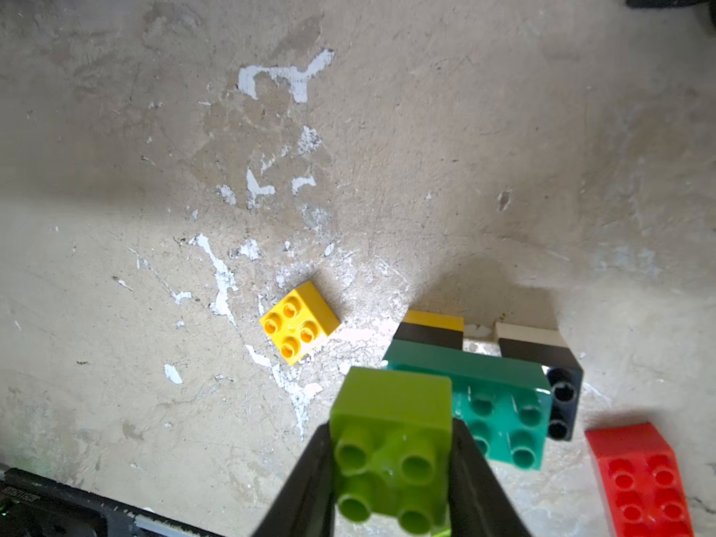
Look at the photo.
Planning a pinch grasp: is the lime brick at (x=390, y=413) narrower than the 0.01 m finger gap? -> no
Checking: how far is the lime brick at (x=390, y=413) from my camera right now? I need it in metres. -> roughly 0.082 m
